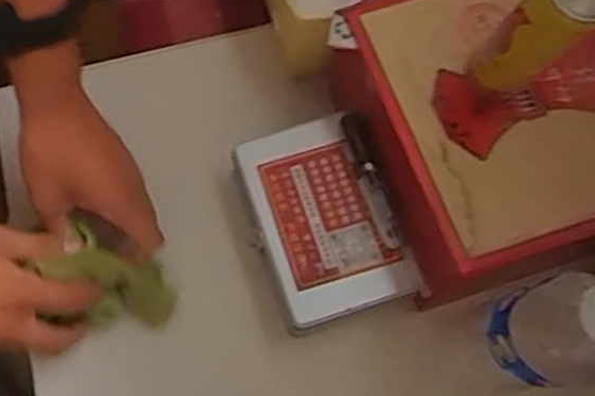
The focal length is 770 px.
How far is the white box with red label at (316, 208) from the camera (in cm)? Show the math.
Edges: (290, 127), (358, 309)
Real span ≈ 14.7 cm
Span in pixels = √((358 - 290)² + (309 - 127)²) = 194 px
Depth = focal length × real span / span in pixels = 770 × 14.7 / 194 = 58.3 cm
